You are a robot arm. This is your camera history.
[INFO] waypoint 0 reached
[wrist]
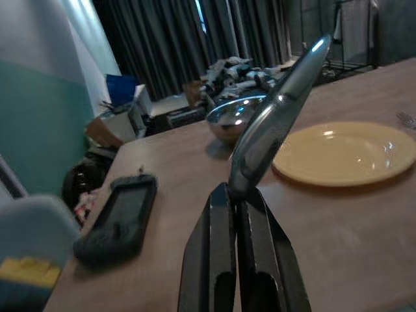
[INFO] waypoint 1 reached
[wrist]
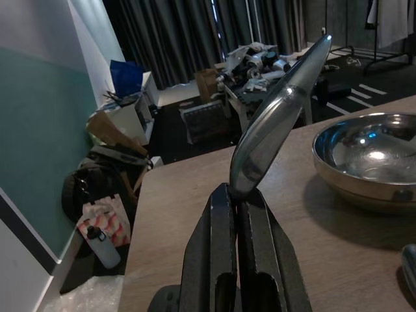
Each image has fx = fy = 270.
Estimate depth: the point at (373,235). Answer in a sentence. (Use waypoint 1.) The point at (373,235) sits about 0.279 metres away.
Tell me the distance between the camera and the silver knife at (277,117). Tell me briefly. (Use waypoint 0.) Close to 0.084 metres.
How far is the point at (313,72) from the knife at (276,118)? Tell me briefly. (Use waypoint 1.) 0.021 metres or so.
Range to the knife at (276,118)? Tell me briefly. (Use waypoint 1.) Estimated at 0.078 metres.
